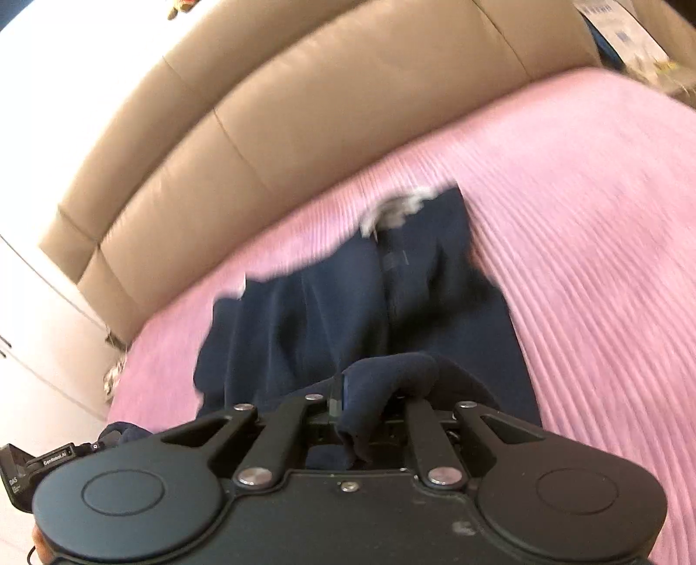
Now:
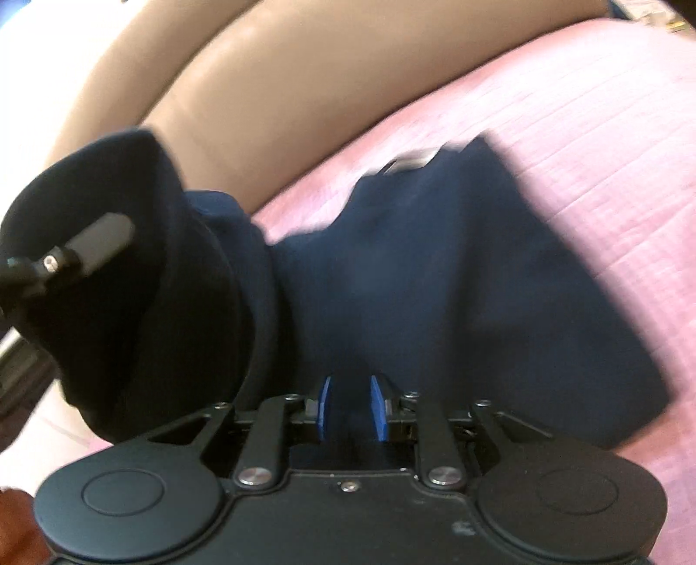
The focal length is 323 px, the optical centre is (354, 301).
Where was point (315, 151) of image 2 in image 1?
[331, 174]
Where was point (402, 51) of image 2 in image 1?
[407, 96]
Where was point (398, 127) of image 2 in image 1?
[398, 163]
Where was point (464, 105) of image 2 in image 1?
[450, 152]
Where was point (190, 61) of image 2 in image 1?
[229, 86]
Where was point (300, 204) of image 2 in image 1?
[318, 220]
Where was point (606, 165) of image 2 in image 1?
[533, 215]
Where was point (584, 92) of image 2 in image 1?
[541, 149]
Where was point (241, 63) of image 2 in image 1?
[274, 96]
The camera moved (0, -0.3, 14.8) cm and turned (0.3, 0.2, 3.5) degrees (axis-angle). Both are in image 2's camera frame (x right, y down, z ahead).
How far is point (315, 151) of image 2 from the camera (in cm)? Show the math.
Same point in image 1: (331, 174)
Lens distortion: too large to triangulate
Estimated depth ≈ 54.3 cm
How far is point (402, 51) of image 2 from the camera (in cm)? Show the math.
Same point in image 1: (407, 96)
Lens distortion: too large to triangulate
Estimated depth ≈ 43.3 cm
